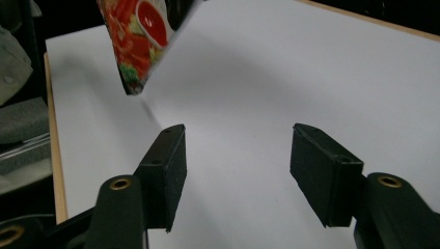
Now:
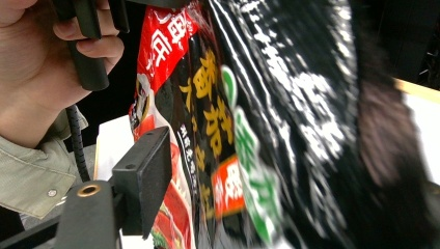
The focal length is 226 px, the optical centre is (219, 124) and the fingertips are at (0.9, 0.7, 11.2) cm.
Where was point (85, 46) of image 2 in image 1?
out of view
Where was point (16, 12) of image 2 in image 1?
out of view
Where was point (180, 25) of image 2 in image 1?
out of view
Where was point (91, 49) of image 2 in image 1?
out of view
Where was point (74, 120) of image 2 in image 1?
[26, 6]
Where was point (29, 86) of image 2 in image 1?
out of view
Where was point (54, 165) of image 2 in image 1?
[10, 44]
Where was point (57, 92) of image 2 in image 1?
out of view
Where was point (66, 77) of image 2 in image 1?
out of view
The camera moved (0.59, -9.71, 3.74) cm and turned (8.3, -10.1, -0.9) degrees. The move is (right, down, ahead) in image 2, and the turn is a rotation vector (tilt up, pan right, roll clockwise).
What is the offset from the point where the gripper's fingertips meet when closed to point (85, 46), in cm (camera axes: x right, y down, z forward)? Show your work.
In image 1: out of view, so can't triangulate
Estimated depth ≈ 18.3 cm
Right of the camera = (x - centre x) × depth / focal length = (85 - 219) × 18.3 / 226 = -10.9 cm
Down from the camera = (y - centre y) × depth / focal length = (46 - 124) × 18.3 / 226 = -6.3 cm
Offset = (right, down, depth) - fingertips = (-10.9, -6.3, 18.3) - (0.9, 0.7, 11.2) = (-11.8, -7.0, 7.1) cm
Would closing now pinch that exact spot? no
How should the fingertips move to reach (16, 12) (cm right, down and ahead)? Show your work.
In image 1: out of view, so can't triangulate
Estimated depth ≈ 15.3 cm
Right of the camera = (x - centre x) × depth / focal length = (16 - 219) × 15.3 / 226 = -13.7 cm
Down from the camera = (y - centre y) × depth / focal length = (12 - 124) × 15.3 / 226 = -7.6 cm
Offset = (right, down, depth) - fingertips = (-13.7, -7.6, 15.3) - (0.9, 0.7, 11.2) = (-14.6, -8.3, 4.1) cm
Would closing now pinch that exact spot? no
